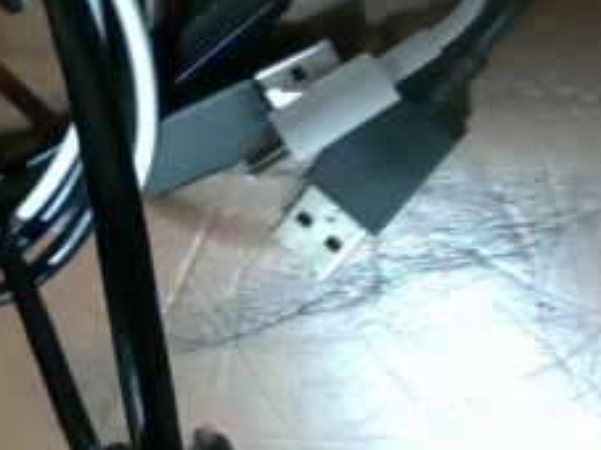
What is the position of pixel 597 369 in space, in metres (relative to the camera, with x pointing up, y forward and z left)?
(-0.022, 0.143, -0.045)

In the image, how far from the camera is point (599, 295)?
0.452 feet

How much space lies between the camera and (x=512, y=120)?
13.2cm

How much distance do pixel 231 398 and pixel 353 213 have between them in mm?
49

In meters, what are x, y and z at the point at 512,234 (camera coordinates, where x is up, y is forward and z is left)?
(-0.001, 0.138, -0.031)

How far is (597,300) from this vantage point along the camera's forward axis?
13.8 cm

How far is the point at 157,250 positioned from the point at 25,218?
0.025 m

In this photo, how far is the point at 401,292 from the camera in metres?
0.146

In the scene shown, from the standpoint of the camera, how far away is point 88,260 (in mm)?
162

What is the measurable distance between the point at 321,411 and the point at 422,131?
57 mm

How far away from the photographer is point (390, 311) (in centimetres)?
14.8

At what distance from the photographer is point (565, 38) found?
12.6 cm

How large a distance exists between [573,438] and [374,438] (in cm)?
3.2

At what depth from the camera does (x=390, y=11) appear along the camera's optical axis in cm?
13.0

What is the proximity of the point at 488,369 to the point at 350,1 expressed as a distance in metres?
0.063

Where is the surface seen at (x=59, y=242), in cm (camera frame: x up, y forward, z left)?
(-0.3, 15.4, 4.5)

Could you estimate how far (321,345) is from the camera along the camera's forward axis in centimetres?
15.4
